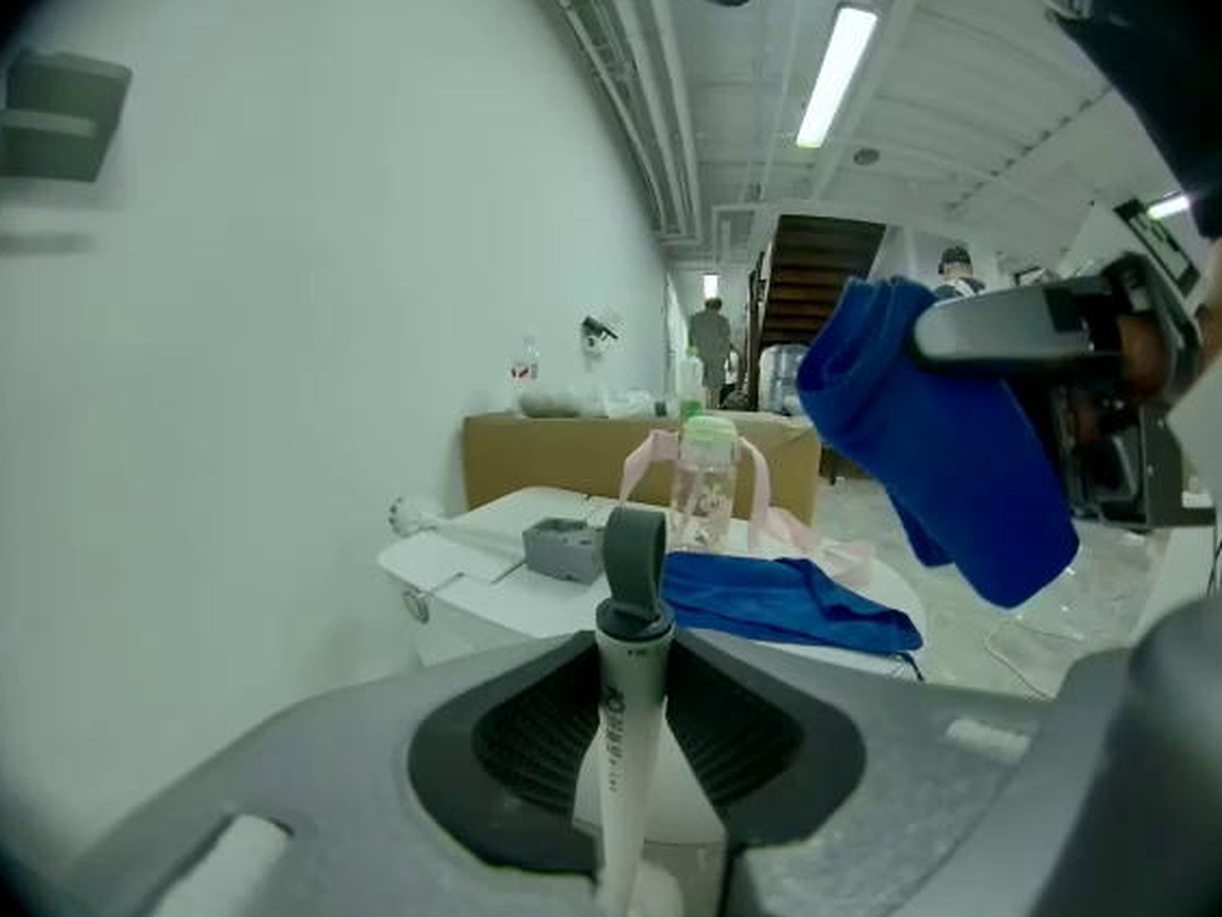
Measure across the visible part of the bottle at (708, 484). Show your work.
Physical size ≈ 7.3 cm
Endpoints: (675, 479), (733, 488)
Size in pixels = √((733 - 675)² + (488 - 479)²) = 59 px
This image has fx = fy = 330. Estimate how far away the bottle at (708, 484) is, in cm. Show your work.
Distance = focal length × physical size / size in pixels = 330 × 7.3 / 59 = 40.8 cm
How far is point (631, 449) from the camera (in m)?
0.663
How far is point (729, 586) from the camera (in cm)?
34.9
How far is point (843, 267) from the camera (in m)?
3.244
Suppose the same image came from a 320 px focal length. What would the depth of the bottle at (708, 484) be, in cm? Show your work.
Distance = focal length × physical size / size in pixels = 320 × 7.3 / 59 = 39.6 cm
